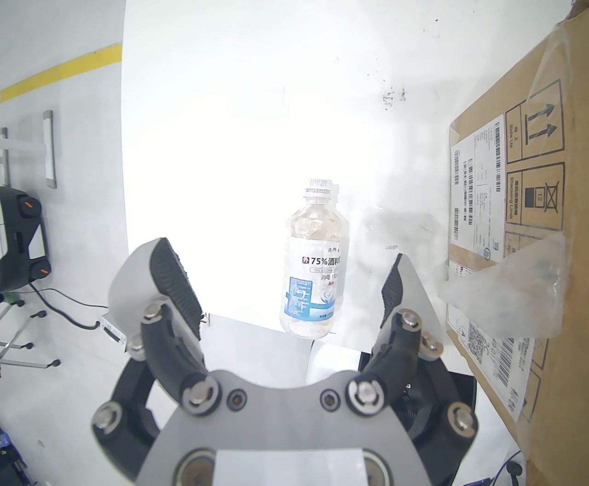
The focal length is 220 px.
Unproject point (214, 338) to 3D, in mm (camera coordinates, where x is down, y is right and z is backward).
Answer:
(484, -373, -1127)

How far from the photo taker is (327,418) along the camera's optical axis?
0.177 feet

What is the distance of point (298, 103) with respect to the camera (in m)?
0.265

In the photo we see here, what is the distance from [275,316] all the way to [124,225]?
1256 mm

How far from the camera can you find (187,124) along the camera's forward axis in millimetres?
312

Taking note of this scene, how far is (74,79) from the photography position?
1.123m

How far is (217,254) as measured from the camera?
336mm

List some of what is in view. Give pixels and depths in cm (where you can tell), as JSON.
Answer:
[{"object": "white table", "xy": [230, 115], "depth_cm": 29.2}, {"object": "clear bottle", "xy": [315, 258]}, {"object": "box wall", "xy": [520, 230]}]

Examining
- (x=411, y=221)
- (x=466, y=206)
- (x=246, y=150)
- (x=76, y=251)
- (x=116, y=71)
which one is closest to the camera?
(x=466, y=206)

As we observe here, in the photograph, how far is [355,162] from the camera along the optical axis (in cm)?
25.8

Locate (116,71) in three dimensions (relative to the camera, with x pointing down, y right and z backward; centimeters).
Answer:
(-89.1, -87.7, -104.3)

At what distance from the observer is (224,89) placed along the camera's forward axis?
0.945ft

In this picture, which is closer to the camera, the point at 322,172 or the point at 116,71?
the point at 322,172

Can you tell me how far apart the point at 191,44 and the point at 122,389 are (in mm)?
403

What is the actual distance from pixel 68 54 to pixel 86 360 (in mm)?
2008

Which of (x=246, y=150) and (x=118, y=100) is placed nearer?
(x=246, y=150)

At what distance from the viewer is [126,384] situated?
0.074 meters

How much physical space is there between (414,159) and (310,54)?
0.173 m
